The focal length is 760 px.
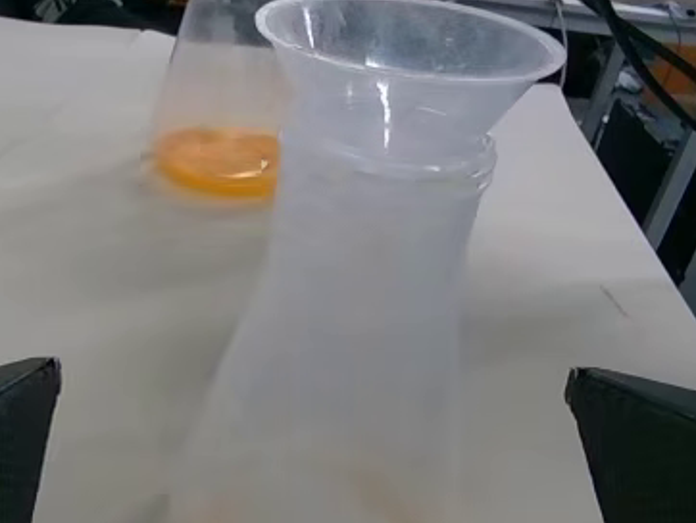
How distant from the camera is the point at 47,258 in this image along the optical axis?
0.34 meters

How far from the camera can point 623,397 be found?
0.09m

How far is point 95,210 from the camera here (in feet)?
1.26

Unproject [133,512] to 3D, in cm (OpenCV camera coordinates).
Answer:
(-6.1, 7.2, 20.6)

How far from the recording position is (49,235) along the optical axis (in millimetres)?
354

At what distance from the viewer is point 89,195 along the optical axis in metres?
0.40

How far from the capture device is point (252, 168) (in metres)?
0.42

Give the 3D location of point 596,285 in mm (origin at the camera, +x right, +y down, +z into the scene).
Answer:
(125, 13, 396)

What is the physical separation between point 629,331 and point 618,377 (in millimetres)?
283

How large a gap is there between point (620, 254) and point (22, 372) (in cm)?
39.7

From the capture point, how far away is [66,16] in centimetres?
109.9

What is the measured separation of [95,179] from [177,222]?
0.07m

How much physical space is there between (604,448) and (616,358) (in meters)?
0.26

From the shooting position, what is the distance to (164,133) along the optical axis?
43.3cm
